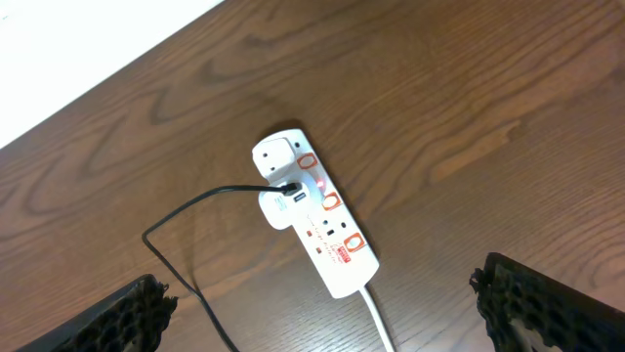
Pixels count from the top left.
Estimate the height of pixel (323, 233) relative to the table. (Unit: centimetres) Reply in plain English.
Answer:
It's 2.6 cm up.
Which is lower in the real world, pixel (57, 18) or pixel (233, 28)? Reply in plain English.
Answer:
Pixel (233, 28) is lower.
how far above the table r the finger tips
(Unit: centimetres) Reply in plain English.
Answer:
The drop is 30.4 cm.
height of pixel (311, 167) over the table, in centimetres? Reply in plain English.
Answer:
Its height is 2.7 cm.
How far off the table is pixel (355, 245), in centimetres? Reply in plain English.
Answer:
It's 2.5 cm up.
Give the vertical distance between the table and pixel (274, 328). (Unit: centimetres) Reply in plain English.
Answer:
Its height is 0.0 cm.
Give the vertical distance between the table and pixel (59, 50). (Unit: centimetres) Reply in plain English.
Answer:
Its height is 7.9 cm.
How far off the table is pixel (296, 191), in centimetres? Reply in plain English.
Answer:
It's 6.0 cm up.
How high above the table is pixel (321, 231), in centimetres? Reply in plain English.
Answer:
It's 2.6 cm up.
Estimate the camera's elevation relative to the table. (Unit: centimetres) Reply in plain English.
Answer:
It's 40.0 cm up.
